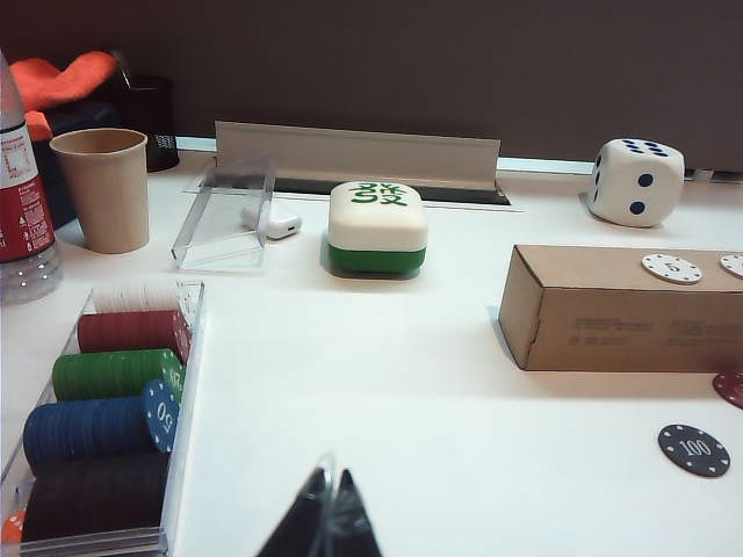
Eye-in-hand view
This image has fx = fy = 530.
how wide would u say the white-and-green case is
84 mm, roughly.

Determine the distance from the large die @ x=636, y=180 to the bottle @ x=17, y=196.
Around 574 mm, point to point.

